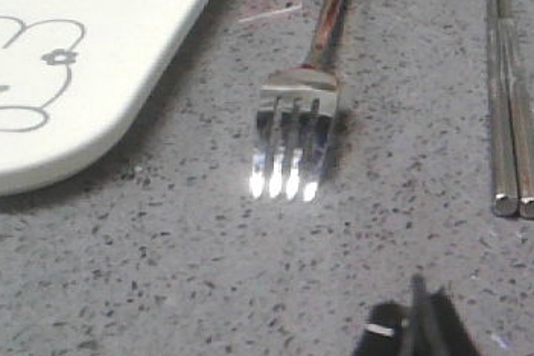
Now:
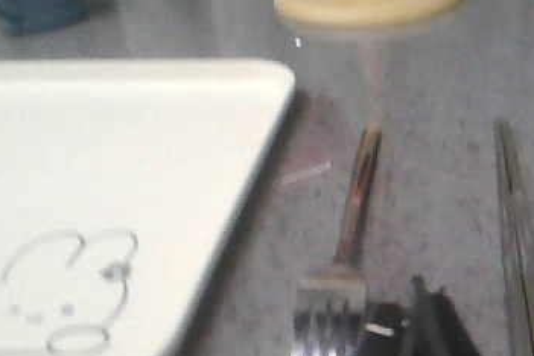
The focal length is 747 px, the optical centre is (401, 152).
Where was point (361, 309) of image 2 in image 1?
[331, 114]
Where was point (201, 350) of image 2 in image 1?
[152, 139]
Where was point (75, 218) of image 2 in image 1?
[15, 2]
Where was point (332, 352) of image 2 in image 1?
[298, 151]
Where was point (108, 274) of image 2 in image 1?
[50, 60]
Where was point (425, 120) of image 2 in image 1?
out of view
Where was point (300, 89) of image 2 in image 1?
out of view
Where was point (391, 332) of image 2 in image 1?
on the gripper
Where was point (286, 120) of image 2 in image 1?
out of view
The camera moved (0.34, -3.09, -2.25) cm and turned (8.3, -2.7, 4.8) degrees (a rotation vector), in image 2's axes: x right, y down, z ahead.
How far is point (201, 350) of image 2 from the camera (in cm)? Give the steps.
In image 1: (152, 139)
Lens distortion: small
Corrected for the turn = (152, 139) rotated by (-8.3, 2.7, -4.8) degrees = (193, 266)
Shift in y = 266 − 350 = -84 px
Pixels from centre = 266 − 152 = 114 px
Depth = (focal length × move down − pixels from centre × move ahead) / shift = (747 × (-3.09) − 114 × (-2.25)) / (-84) = (-2308.23 − (-256.5)) / (-84) = -2051.73 / (-84) = 24.4 cm
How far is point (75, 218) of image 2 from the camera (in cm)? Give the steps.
In image 1: (15, 2)
Lens distortion: small
Corrected for the turn = (15, 2) rotated by (-8.3, 2.7, -4.8) degrees = (58, 144)
Shift in y = 144 − 218 = -74 px
Pixels from centre = 144 − 152 = -8 px
Depth = (focal length × move down − pixels from centre × move ahead) / shift = (747 × (-3.09) − (-8) × (-2.25)) / (-74) = (-2308.23 − 18) / (-74) = -2326.23 / (-74) = 31.4 cm
